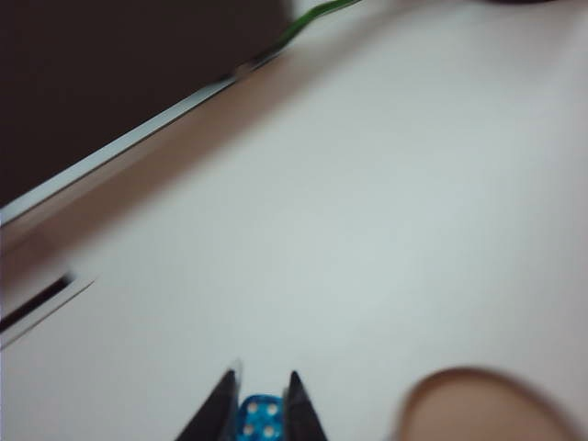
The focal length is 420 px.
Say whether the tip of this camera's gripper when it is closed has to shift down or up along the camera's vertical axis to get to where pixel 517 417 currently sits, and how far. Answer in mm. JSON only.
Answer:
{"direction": "down", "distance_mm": 19}

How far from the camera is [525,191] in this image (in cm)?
30.8

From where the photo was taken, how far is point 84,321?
0.300 metres

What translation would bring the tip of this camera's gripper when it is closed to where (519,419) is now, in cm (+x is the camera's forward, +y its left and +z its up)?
(2.7, -7.3, -2.0)

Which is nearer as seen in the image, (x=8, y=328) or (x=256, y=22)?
(x=8, y=328)

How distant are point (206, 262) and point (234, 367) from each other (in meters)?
0.095

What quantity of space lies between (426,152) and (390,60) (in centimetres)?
19.2

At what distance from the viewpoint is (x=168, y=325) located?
283 millimetres

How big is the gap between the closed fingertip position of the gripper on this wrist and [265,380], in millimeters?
157

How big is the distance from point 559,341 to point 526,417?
5.00 inches

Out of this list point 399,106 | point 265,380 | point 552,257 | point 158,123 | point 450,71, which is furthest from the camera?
point 158,123

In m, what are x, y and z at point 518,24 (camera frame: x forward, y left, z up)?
(0.505, -0.262, 0.238)

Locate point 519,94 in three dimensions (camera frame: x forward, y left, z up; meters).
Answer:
(0.400, -0.207, 0.121)

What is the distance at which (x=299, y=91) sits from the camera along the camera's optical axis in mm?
491

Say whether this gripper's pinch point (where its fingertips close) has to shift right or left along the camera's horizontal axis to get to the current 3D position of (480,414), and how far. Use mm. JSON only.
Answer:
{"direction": "right", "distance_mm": 62}

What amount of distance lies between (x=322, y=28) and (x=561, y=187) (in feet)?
1.436

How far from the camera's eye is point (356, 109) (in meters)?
0.437

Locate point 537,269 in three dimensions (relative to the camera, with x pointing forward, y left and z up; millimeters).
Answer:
(260, -146, -30)

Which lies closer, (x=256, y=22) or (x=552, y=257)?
(x=552, y=257)

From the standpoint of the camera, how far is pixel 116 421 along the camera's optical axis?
0.792ft

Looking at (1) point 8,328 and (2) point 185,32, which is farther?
(2) point 185,32

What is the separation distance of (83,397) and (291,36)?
53.3cm

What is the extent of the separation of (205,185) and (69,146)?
0.470 ft

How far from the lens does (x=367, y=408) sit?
0.722 feet

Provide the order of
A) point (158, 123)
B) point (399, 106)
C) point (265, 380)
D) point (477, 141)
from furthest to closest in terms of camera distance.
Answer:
point (158, 123), point (399, 106), point (477, 141), point (265, 380)

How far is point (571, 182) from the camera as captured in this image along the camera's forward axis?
30.6 cm

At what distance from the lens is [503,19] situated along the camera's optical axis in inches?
20.54
